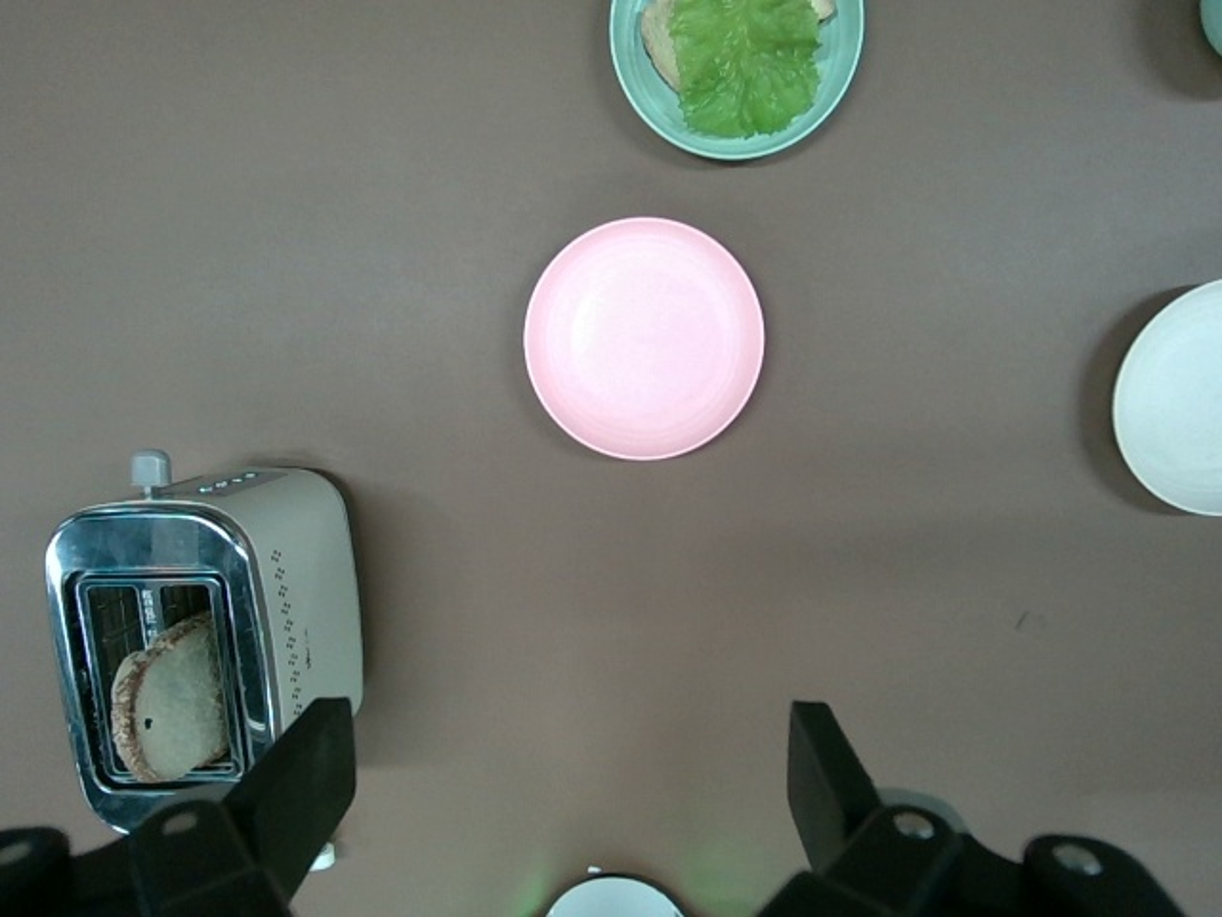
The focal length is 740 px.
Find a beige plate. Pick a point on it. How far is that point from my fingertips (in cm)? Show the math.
Where the fingertips would meet: at (570, 746), depth ≈ 16.4 cm
Beige plate: at (1175, 402), depth ≈ 60.7 cm
Ahead = object depth - fingertip depth = 60.7 - 16.4 = 44.3 cm
Right of the fingertips ≈ 47.3 cm
Down from the fingertips ≈ -11.6 cm
Total distance = sqrt(ahead^2 + right^2 + down^2) = sqrt(44.3^2 + 47.3^2 + (-11.6)^2) = 65.8 cm
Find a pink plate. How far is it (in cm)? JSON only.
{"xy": [644, 339], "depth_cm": 63.5}
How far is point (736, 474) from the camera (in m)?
0.655
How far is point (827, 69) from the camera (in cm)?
58.5
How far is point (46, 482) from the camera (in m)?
0.678
